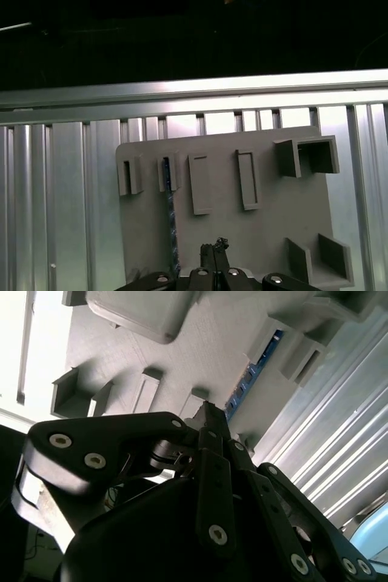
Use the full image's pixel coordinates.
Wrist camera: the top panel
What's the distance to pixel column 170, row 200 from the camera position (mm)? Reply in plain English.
From the lens, pixel column 170, row 200 is about 224 millimeters away.
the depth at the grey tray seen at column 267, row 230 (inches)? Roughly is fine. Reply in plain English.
The range from the camera to the grey tray seen at column 267, row 230 is 9 inches.
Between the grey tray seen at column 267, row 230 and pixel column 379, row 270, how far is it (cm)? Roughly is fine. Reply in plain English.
A string stretched from pixel column 379, row 270 to the grey tray seen at column 267, row 230 would measure 13 centimeters.
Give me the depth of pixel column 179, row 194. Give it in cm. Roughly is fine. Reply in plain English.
The z-distance from the camera to pixel column 179, row 194 is 24 centimeters.
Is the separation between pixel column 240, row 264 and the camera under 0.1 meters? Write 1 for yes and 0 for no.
0
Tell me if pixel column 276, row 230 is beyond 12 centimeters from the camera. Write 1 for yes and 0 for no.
1
